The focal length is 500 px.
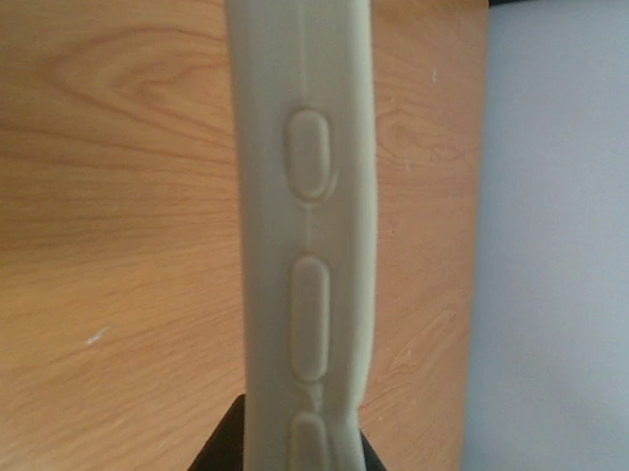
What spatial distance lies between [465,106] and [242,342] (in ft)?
1.430

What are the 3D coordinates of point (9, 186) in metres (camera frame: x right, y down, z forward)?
(-0.088, -0.014, 0.138)

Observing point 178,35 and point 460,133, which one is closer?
point 178,35

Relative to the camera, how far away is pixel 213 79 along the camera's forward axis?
0.210 meters

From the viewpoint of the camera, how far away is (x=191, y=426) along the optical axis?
0.702ft

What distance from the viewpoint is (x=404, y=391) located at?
46.0cm

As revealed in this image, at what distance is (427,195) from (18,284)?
0.390m

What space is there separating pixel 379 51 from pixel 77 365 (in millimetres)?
289

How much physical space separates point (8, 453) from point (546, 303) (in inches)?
26.05

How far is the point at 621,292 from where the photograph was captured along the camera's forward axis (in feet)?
2.083

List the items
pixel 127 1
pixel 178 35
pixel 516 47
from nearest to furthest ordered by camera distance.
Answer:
pixel 127 1
pixel 178 35
pixel 516 47

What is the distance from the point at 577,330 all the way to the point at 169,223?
2.041 ft

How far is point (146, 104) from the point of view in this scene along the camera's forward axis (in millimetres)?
180

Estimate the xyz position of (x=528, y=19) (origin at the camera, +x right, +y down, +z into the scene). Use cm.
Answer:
(27.2, -27.5, 65.8)

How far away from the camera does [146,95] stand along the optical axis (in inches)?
7.08

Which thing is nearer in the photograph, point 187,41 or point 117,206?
point 117,206

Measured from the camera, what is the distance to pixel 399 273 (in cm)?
42.6

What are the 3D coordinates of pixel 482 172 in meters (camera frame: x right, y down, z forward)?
(0.226, -0.086, 0.695)

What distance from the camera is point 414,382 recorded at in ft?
1.590

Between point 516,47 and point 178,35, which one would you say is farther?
point 516,47

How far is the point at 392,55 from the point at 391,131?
0.055m

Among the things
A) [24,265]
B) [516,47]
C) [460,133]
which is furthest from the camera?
[516,47]

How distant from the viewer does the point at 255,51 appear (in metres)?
0.042
